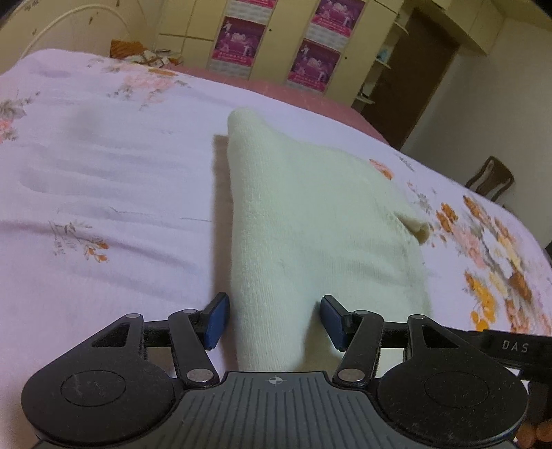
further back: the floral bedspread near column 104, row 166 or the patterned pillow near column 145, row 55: The patterned pillow.
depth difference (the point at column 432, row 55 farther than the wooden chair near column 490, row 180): 0.29m.
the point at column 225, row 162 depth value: 0.23m.
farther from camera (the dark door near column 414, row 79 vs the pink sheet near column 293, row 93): The dark door.
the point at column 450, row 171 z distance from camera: 2.48m.
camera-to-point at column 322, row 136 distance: 0.37m.
